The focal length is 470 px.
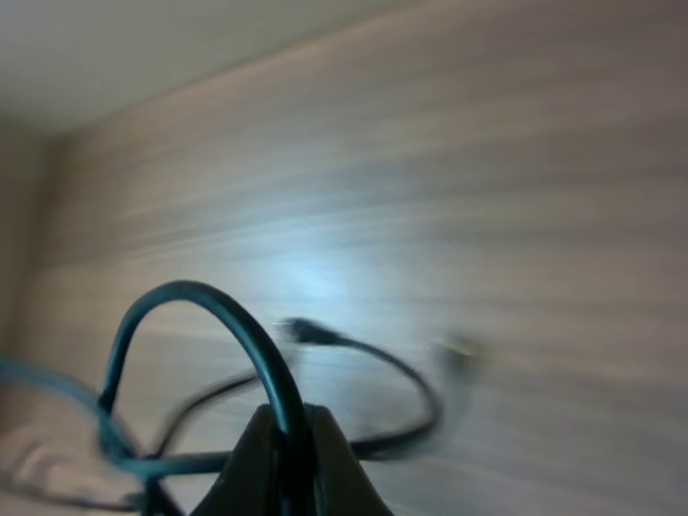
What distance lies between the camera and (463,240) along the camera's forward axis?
17.30 inches

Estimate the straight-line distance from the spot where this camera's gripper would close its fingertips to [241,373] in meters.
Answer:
0.465

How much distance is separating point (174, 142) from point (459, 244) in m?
0.478

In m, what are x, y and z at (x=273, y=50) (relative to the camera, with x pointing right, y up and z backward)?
(-0.096, 0.277, -0.613)

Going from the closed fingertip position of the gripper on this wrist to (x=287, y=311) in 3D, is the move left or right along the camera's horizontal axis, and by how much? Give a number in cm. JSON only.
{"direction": "left", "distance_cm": 5.5}

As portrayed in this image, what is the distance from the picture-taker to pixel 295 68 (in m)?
0.595

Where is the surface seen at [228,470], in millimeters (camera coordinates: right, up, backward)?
(-16, -30, -64)

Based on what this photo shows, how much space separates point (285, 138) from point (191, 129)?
19.3 cm

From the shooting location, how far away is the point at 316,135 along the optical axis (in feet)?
1.820

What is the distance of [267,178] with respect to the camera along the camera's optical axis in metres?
0.580

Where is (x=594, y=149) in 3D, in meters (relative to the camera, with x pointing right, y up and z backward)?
(0.203, 0.089, -0.401)

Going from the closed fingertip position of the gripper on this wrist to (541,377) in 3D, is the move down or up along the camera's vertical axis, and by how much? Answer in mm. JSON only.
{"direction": "down", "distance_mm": 60}

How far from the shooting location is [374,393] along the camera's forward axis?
450mm

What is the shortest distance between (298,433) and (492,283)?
0.362 metres

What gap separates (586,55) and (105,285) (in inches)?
27.43

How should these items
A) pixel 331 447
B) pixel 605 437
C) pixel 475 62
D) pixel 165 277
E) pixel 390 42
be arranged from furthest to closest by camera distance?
1. pixel 165 277
2. pixel 390 42
3. pixel 475 62
4. pixel 605 437
5. pixel 331 447

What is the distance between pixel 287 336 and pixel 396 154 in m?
0.229

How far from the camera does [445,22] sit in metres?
0.496

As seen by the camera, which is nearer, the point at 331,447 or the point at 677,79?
the point at 331,447

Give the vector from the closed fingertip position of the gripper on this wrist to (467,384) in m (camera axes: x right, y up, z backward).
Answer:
(0.115, -0.074, -0.316)

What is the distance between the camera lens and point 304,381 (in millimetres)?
490

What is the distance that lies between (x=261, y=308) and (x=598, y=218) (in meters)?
0.346

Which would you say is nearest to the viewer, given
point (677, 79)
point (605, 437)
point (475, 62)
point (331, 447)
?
point (331, 447)

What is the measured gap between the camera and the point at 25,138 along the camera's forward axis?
2.818 ft

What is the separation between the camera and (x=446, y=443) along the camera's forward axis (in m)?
0.409

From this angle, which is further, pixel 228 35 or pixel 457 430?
pixel 228 35
